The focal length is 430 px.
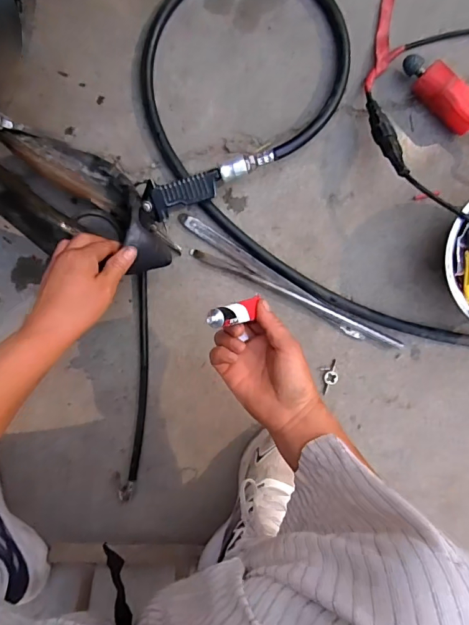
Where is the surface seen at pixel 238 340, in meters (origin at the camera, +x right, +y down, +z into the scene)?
(0.004, 0.028, 0.425)

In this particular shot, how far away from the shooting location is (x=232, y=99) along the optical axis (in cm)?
56.8

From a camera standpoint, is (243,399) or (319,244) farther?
(319,244)

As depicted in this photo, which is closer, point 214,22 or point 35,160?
point 35,160

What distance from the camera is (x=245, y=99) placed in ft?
1.864

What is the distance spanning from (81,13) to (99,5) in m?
0.025

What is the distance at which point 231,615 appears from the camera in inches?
9.08

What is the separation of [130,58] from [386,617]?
0.631 metres

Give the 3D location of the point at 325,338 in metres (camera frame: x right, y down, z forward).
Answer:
(0.124, 0.035, 0.591)

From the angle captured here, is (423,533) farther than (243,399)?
No

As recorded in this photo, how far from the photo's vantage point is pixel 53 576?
0.601m

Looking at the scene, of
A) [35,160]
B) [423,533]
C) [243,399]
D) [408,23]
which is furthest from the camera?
[408,23]

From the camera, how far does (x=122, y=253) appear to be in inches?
17.42

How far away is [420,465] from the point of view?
0.600 meters

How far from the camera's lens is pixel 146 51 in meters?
0.558

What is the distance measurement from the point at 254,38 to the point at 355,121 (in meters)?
0.168

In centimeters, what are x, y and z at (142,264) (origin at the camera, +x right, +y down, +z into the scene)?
(-10.6, -5.5, 50.1)

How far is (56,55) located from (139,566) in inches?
27.78

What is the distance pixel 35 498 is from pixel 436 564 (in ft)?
1.907

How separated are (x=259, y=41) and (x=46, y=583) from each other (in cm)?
77.7

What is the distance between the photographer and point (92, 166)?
0.533 meters

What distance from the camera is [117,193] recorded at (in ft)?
1.702

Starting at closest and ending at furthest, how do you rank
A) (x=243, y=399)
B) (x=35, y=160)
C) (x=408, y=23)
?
(x=243, y=399)
(x=35, y=160)
(x=408, y=23)
